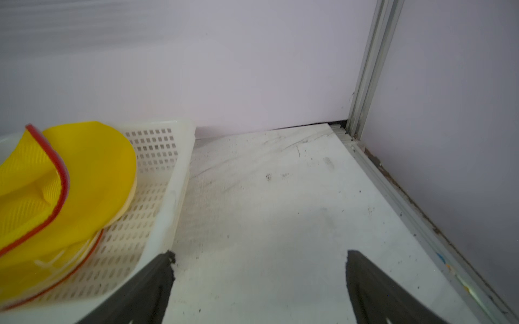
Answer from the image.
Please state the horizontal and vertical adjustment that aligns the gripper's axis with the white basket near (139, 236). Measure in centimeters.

Move 17.8cm to the left and 13.4cm down.

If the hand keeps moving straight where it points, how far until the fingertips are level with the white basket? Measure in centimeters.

Looks like 13.2cm.

